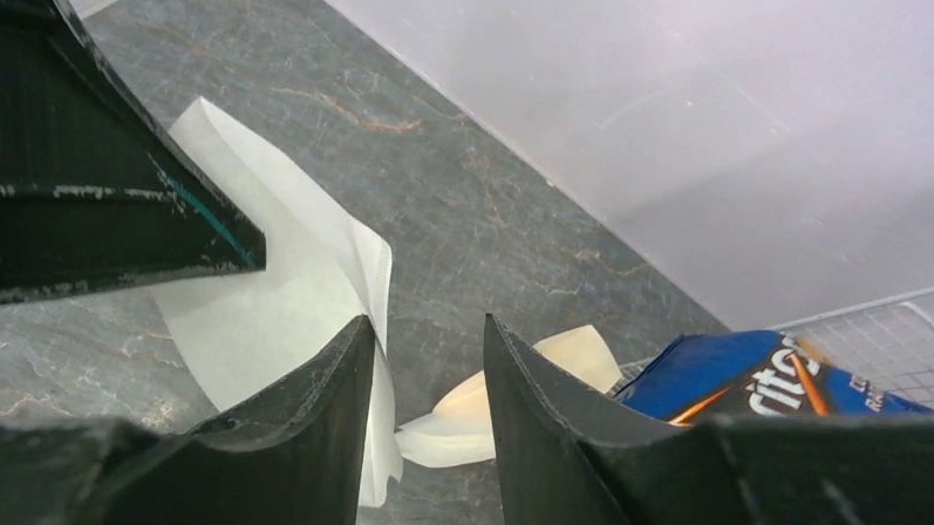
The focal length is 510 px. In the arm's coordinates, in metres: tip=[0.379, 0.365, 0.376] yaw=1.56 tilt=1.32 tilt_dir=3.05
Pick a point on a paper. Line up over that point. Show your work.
Paper: at (252, 322)
Going straight down, the gripper lands at: (320, 442)
Offset right in the image: about -0.051 m
Offset up in the image: about 0.009 m
Image right, in the arm's axes = (cos(yaw), sin(yaw)) = (cos(1.56), sin(1.56)) = (0.011, 1.000)
Image up, in the arm's axes = (-sin(yaw), cos(yaw)) = (-1.000, 0.011)
Move = offset right * image right + offset up * image up = -0.051 * (0.011, 1.000) + 0.009 * (-1.000, 0.011) = (-0.010, -0.051) m
Goal = tip + move = (0.379, 0.365) + (-0.010, -0.051) = (0.369, 0.314) m
Length of the move = sqrt((-0.010)^2 + (-0.051)^2) = 0.052 m
Already lined up (within 0.02 m)? 0.052 >= 0.02, so no
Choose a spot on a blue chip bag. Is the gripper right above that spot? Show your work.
Blue chip bag: at (742, 372)
Going straight down, the gripper lands at: (320, 442)
Offset right in the image: about 0.242 m
Offset up in the image: about 0.024 m
Image right, in the arm's axes = (cos(yaw), sin(yaw)) = (cos(1.56), sin(1.56)) = (0.011, 1.000)
Image up, in the arm's axes = (-sin(yaw), cos(yaw)) = (-1.000, 0.011)
Move = offset right * image right + offset up * image up = 0.242 * (0.011, 1.000) + 0.024 * (-1.000, 0.011) = (-0.021, 0.242) m
Goal = tip + move = (0.379, 0.365) + (-0.021, 0.242) = (0.358, 0.607) m
Length of the move = sqrt((-0.021)^2 + 0.242^2) = 0.243 m
Lined up (within 0.02 m)? 0.243 >= 0.02, so no
